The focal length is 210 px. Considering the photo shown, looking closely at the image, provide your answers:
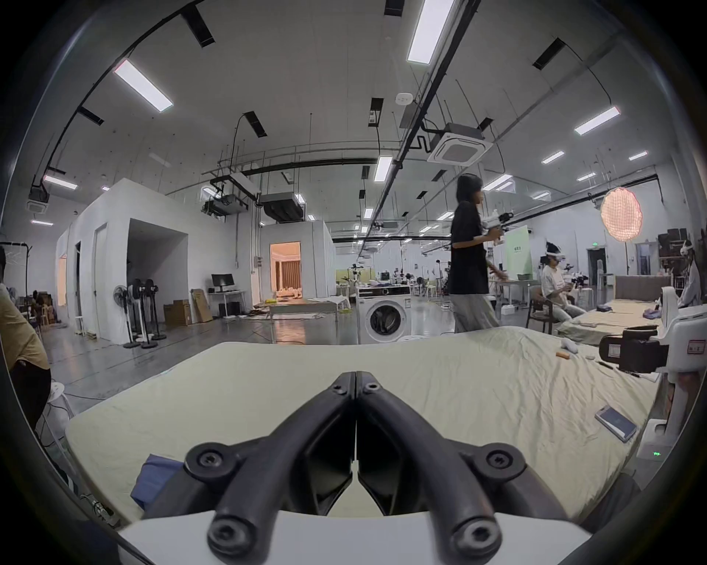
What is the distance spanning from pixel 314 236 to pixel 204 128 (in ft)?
16.979

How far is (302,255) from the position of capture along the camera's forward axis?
23.399ft

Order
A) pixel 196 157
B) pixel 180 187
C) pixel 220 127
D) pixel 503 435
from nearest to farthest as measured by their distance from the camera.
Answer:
pixel 503 435 < pixel 220 127 < pixel 196 157 < pixel 180 187

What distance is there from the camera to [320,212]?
9346 mm

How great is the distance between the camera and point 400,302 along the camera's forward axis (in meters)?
2.275

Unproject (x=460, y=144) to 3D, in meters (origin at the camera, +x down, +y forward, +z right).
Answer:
(-2.530, 2.945, 1.937)

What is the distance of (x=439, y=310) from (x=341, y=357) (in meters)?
4.887

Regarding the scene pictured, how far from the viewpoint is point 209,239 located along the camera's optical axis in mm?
5156

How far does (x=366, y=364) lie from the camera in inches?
34.22

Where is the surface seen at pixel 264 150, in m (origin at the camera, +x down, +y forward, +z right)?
(-4.346, 5.561, -2.954)

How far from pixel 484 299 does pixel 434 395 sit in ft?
3.148

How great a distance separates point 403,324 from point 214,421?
2.115 m

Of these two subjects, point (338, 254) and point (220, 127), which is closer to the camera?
point (220, 127)

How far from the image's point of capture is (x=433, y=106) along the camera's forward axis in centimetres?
384.5

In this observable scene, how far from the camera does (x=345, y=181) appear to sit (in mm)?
8412

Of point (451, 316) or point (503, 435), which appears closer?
point (503, 435)

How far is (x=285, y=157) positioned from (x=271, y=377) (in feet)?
24.381

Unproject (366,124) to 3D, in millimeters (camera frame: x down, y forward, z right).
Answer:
(-4536, 4827, 366)

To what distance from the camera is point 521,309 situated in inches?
161.61

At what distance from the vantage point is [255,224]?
6596mm

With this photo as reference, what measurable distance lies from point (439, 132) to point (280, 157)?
17.906 feet

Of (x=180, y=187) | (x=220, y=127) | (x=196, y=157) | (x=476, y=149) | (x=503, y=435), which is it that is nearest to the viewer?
(x=503, y=435)

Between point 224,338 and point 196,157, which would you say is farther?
point 196,157
